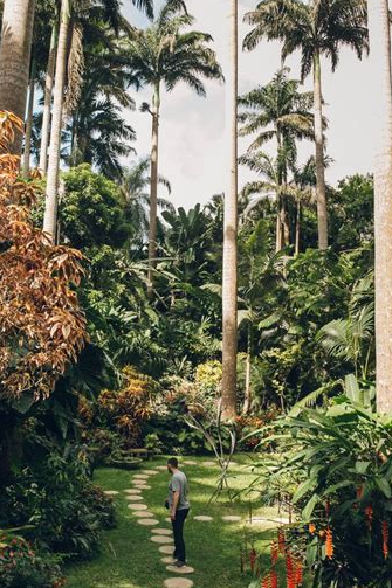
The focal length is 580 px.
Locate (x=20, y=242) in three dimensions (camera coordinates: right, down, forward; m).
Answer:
(-1.24, -0.36, 4.04)

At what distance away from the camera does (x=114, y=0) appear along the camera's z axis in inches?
752

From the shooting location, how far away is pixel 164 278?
26.0 m

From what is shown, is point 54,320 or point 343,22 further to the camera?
point 343,22

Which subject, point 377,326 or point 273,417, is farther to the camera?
point 273,417

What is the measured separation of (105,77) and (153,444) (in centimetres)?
2401

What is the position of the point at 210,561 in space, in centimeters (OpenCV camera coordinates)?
(17, 329, 731)

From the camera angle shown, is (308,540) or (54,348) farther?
(308,540)

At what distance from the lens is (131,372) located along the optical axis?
15.3 metres

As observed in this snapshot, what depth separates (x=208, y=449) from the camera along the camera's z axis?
47.5ft

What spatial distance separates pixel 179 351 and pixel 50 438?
13337mm

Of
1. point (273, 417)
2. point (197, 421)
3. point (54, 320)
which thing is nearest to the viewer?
point (54, 320)

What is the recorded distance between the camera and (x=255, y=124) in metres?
33.3

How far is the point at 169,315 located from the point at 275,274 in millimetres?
5792

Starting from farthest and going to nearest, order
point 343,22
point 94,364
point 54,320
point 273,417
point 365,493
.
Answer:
point 343,22 → point 273,417 → point 94,364 → point 365,493 → point 54,320

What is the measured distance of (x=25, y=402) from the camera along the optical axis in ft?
18.2

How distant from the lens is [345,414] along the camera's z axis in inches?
266

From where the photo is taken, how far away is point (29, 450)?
6797 millimetres

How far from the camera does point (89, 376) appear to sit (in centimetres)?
731

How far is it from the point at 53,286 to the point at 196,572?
177 inches

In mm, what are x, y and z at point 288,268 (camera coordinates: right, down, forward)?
(3303, -930, 20805)

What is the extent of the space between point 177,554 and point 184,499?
0.62 meters

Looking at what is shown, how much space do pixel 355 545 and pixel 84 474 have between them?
139 inches
